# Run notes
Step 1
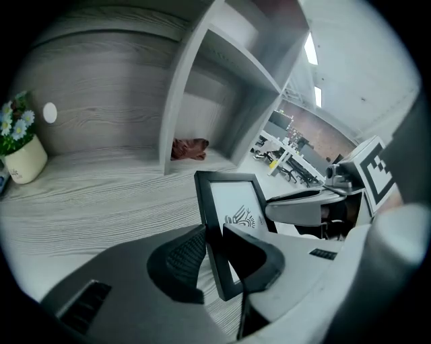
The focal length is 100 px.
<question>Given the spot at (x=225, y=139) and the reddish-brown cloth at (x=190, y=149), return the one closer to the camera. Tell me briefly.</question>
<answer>The reddish-brown cloth at (x=190, y=149) sits closer.</answer>
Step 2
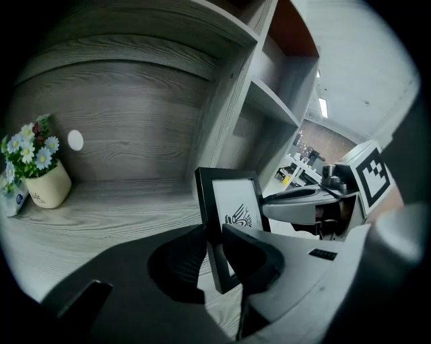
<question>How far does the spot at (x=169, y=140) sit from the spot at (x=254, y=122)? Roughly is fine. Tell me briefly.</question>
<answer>That's roughly 290 mm.</answer>
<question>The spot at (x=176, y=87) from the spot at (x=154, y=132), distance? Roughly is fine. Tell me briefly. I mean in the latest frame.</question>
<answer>My estimate is 114 mm.</answer>
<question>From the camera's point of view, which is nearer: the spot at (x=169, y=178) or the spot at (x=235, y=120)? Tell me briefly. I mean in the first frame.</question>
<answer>Going with the spot at (x=169, y=178).</answer>
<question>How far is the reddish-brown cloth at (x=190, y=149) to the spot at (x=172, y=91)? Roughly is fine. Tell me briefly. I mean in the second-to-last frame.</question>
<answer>About 170 mm.</answer>
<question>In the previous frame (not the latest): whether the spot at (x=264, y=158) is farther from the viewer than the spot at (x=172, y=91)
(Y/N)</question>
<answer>Y.</answer>
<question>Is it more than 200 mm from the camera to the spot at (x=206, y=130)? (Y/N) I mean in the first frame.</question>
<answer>Y.</answer>
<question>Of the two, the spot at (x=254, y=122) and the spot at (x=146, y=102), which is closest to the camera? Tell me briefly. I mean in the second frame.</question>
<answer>It looks like the spot at (x=146, y=102) is nearer.</answer>
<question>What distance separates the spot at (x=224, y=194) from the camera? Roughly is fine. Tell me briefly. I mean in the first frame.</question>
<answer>Its depth is about 136 mm.</answer>
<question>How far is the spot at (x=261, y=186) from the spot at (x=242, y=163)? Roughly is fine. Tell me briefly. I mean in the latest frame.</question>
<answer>About 128 mm apart.</answer>
